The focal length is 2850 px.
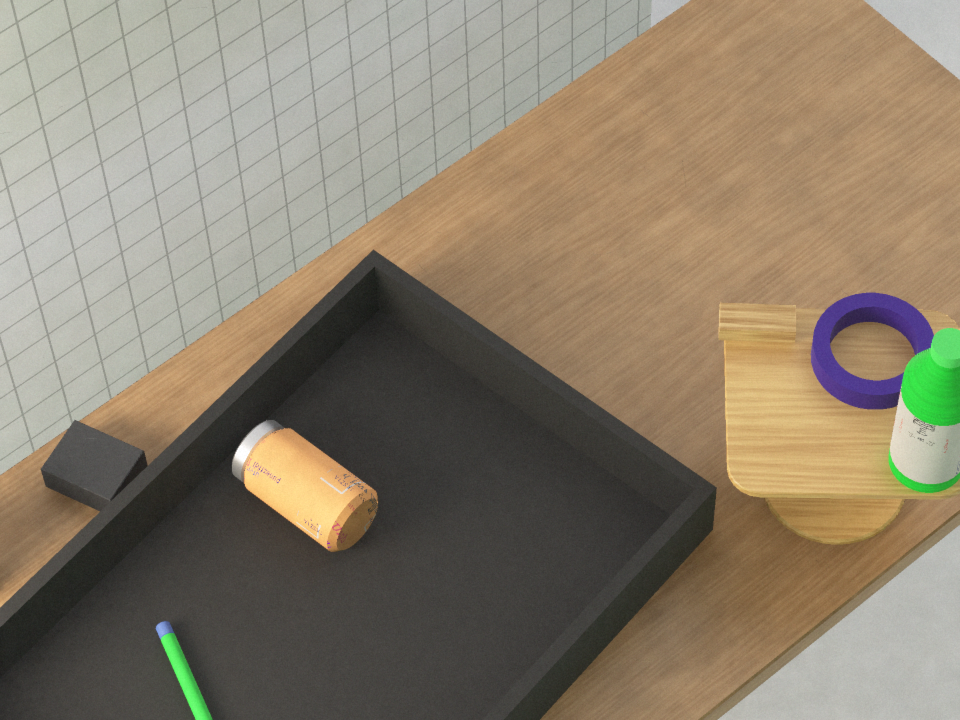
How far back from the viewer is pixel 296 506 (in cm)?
251.1

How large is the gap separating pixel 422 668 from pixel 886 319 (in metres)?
0.506

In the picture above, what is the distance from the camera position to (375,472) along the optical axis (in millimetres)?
2588

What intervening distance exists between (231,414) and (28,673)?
29.1 centimetres

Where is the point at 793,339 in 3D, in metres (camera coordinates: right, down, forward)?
(0.273, -0.018, 2.484)

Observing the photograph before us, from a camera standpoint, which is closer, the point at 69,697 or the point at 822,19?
the point at 69,697

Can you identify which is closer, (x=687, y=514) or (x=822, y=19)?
(x=687, y=514)

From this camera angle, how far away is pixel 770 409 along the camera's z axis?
245.3 cm

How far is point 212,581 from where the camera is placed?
2.531 meters

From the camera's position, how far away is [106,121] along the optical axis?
2711 millimetres

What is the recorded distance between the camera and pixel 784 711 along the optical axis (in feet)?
11.225

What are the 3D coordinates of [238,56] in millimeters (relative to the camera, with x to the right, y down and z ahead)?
(-236, -297, 2787)

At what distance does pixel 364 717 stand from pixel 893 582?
122.0 centimetres

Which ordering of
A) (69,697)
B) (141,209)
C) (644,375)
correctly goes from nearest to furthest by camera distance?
(69,697)
(644,375)
(141,209)

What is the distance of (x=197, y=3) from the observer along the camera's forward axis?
268.4 cm

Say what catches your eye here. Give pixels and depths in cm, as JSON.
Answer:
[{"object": "bottle", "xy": [929, 418], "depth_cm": 230.9}, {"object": "block", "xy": [757, 322], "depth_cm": 248.0}]

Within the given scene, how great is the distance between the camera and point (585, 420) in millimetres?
2543

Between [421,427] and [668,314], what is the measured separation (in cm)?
26.1
